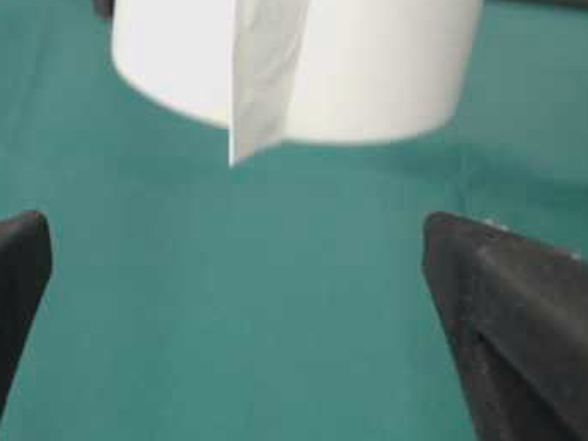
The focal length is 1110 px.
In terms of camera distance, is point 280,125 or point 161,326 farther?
point 161,326

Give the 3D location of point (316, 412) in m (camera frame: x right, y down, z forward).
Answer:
(0.009, 0.078, 0.449)

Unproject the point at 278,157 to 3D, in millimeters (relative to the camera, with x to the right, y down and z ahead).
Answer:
(-8, -34, 601)

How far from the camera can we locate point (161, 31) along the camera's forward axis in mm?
296

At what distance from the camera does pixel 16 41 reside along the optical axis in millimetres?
658

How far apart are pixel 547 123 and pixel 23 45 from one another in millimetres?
324

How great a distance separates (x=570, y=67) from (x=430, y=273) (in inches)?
25.19

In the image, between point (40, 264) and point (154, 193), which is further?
point (154, 193)

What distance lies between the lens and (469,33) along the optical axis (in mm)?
313

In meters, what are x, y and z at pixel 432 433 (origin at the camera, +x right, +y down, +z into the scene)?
(0.055, 0.086, 0.450)

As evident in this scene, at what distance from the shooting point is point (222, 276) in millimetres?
507

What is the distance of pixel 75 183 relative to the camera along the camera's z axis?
21.71 inches

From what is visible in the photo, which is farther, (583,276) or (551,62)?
(551,62)

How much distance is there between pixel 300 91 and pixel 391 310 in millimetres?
235

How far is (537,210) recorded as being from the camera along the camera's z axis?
60.7 centimetres

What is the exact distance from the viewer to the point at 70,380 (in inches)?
17.43

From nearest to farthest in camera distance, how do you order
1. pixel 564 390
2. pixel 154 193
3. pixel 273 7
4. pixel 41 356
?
pixel 564 390
pixel 273 7
pixel 41 356
pixel 154 193

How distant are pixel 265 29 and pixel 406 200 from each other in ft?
1.059

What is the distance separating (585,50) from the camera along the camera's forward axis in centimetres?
78.9

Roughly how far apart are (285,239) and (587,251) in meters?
0.163

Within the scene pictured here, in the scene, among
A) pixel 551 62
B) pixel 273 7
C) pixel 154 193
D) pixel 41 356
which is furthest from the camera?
pixel 551 62

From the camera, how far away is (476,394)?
0.136 m

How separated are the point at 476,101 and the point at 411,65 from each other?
0.410 m
